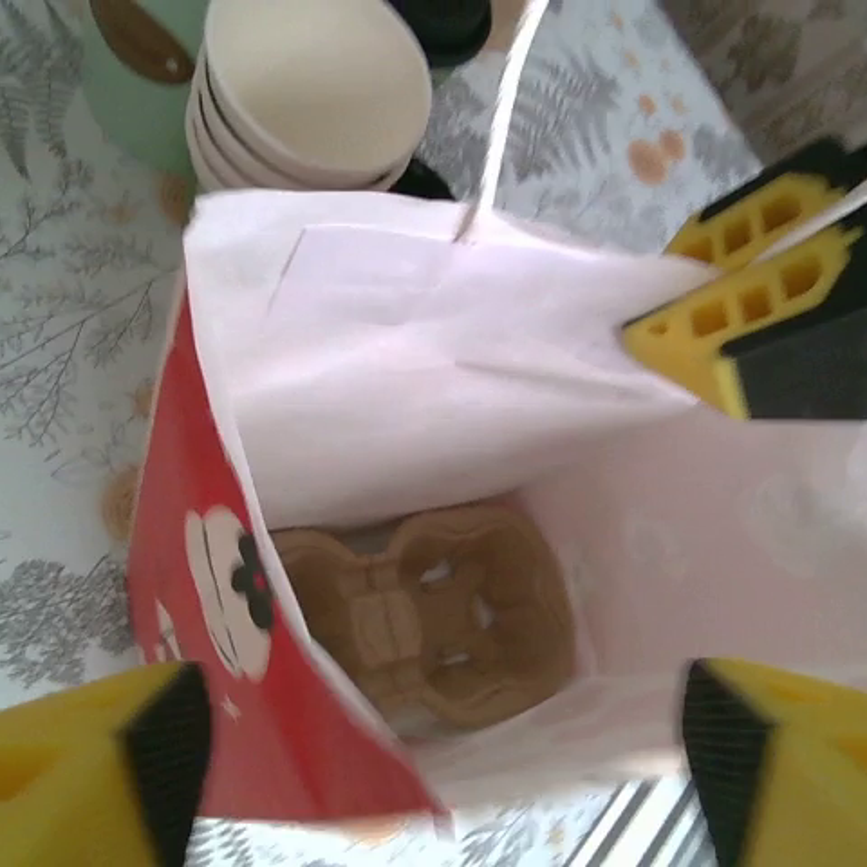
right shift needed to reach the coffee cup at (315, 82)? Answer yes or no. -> no
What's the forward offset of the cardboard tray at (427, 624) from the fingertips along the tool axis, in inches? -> 8.3 inches
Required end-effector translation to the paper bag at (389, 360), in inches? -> left: 0.6 inches, up: 0.0 inches, forward: 5.0 inches
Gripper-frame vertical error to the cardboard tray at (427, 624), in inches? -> down: 6.8 inches
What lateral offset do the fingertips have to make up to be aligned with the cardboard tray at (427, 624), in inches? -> left: 0.2 inches
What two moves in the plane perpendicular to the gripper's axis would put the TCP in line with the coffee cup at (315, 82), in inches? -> left: 1.8 inches, up: 3.0 inches
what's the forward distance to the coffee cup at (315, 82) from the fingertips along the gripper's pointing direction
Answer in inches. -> 8.8 inches
